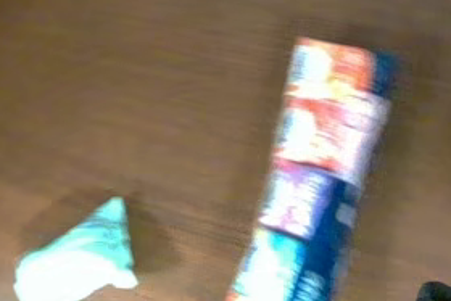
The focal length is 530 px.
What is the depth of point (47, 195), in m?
0.52
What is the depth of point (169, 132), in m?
0.51
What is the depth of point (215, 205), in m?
0.47
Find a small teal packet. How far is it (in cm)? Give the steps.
Position in the image: (84, 263)
Edges: (18, 294), (128, 240)
Size in pixels = sqrt((128 - 18)**2 + (294 - 240)**2) = 123 px
True size ~ 11.0 cm
Depth = focal length * true size / size in pixels = 530 * 11.0 / 123 = 47.4 cm
